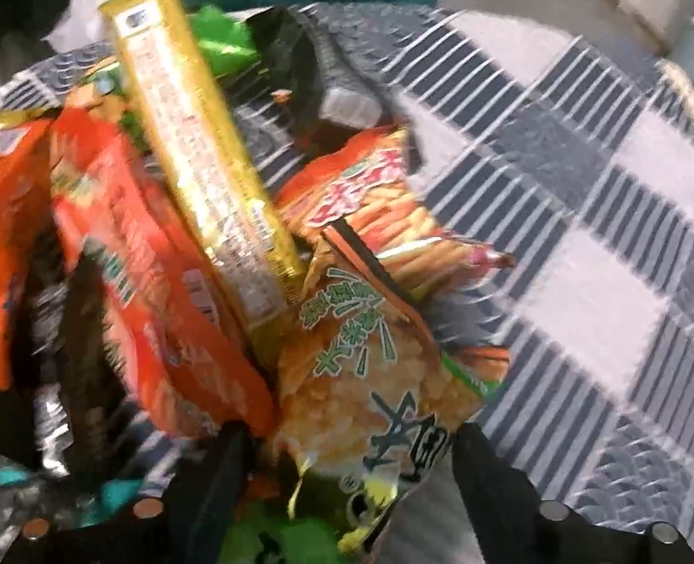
Query: Estimate the camera's range to the green-and-orange bag at pixel (369, 390).
A) 17.9 centimetres
B) 9.4 centimetres
C) 5.0 centimetres
D) 33.9 centimetres
Result: B
Query: What is the depth value of pixel (284, 268)?
A) 13.2 centimetres
B) 8.7 centimetres
C) 5.7 centimetres
Result: A
Query: the depth at pixel (424, 400)?
A) 9.8 centimetres
B) 21.6 centimetres
Result: A
Query: Which is more close to camera, pixel (633, 206) or pixel (312, 378)?
A) pixel (633, 206)
B) pixel (312, 378)
Result: B
Query: Distance, the green-and-orange bag at pixel (369, 390) to pixel (633, 206)?
A) 34.7 centimetres
B) 22.2 centimetres
C) 9.1 centimetres
D) 14.2 centimetres
Result: B
Query: i need the depth for pixel (628, 427)
A) 9.1 centimetres
B) 15.6 centimetres
C) 26.9 centimetres
Result: B
Query: Distance of pixel (62, 136) from the lens?
A) 19.6 centimetres
B) 12.0 centimetres
Result: B
Query: How far off is pixel (203, 27) from pixel (312, 378)?
A) 19.7 centimetres
B) 39.4 centimetres
C) 78.7 centimetres
Result: A
